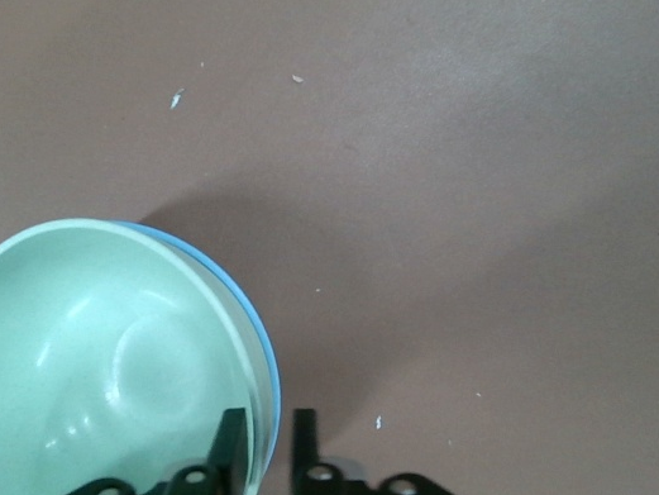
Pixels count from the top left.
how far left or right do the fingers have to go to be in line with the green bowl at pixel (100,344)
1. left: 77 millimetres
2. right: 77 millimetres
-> 1. left: 77 millimetres
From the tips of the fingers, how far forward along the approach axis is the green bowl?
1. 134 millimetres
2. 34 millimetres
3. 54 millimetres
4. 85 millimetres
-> 3. 54 millimetres
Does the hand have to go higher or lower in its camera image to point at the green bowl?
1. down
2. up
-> 2. up
